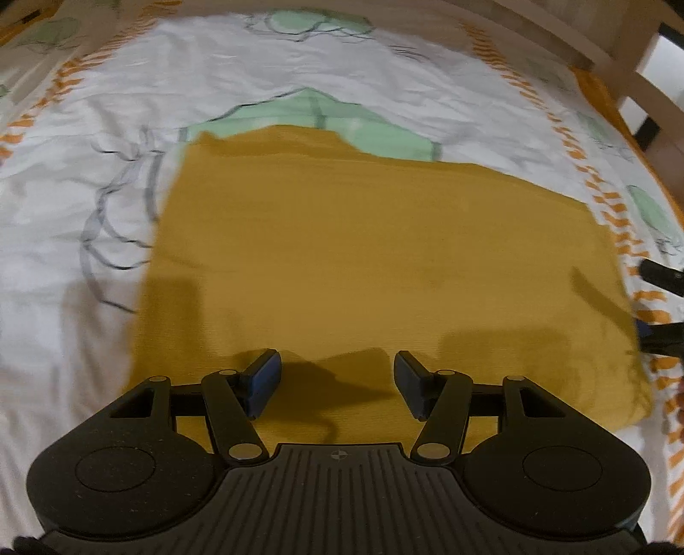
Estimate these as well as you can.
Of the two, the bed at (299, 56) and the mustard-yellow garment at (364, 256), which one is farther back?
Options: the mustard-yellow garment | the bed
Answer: the bed
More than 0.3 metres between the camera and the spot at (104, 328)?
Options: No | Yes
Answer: No
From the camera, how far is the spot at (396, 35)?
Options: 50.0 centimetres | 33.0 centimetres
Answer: 50.0 centimetres
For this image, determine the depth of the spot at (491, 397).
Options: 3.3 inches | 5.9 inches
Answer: 3.3 inches
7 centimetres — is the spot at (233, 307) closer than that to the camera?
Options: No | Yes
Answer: No
